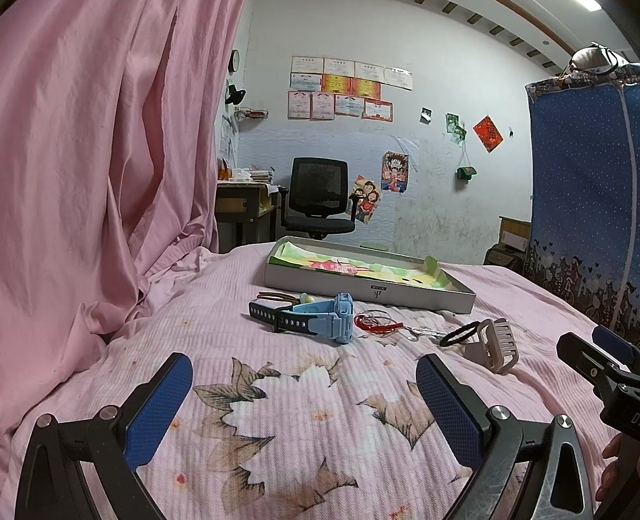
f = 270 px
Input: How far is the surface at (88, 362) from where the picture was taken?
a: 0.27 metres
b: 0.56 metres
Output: a: 0.27 metres
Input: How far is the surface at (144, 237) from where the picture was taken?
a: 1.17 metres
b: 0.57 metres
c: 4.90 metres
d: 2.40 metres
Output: b: 0.57 metres
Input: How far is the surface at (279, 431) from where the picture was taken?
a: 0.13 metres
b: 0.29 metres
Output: a: 0.13 metres
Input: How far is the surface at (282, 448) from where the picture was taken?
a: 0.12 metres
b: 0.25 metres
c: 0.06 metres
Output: a: 0.12 metres
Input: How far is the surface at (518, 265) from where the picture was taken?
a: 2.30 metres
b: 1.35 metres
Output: b: 1.35 metres
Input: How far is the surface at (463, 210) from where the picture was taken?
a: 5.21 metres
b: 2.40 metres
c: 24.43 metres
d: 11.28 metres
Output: b: 2.40 metres
